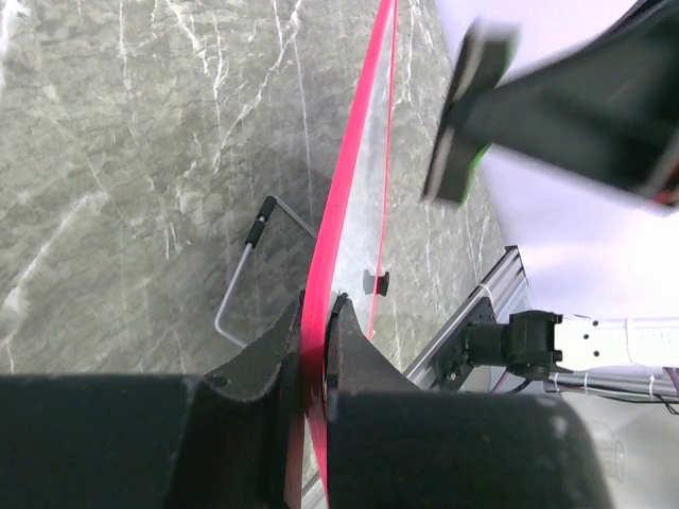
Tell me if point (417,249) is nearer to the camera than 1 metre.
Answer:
Yes
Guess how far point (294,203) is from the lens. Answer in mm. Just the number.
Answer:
422
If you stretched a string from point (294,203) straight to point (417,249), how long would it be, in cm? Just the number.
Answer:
22.2
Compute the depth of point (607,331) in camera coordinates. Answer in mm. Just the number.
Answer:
473
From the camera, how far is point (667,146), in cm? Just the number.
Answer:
14.6
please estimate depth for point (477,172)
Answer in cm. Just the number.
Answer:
75.3
